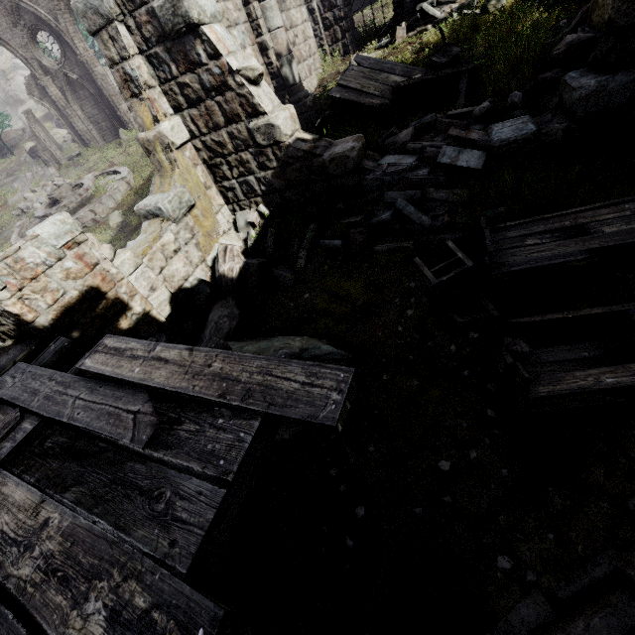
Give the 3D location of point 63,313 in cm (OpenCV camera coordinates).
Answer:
(-323, -6, 404)

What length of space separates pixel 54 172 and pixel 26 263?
92.5ft

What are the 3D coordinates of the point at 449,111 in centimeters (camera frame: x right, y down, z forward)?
(278, -432, 666)

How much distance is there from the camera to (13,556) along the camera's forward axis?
173 cm

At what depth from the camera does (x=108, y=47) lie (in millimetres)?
5445

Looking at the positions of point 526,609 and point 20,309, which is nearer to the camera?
point 526,609

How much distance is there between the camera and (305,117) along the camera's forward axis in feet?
33.1

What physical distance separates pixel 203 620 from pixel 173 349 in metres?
1.72

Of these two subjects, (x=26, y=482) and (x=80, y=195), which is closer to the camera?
(x=26, y=482)

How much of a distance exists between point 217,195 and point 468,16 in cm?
885

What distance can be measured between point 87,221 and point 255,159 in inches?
440

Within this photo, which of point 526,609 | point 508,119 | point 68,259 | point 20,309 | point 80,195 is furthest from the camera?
point 80,195

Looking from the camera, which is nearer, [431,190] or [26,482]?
[26,482]

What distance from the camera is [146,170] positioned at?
15.0 metres

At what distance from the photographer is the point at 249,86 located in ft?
18.2

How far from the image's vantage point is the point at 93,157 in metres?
21.8

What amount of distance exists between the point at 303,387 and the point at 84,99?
31.1 metres

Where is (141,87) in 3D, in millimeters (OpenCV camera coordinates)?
(-3116, -4064, 5617)

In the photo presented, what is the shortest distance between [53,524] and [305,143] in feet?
21.2

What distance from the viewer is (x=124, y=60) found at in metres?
5.46

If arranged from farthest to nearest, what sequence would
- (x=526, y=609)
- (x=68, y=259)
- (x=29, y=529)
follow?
(x=68, y=259) > (x=526, y=609) > (x=29, y=529)

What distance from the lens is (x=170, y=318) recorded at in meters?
5.88

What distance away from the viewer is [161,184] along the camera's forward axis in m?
6.23
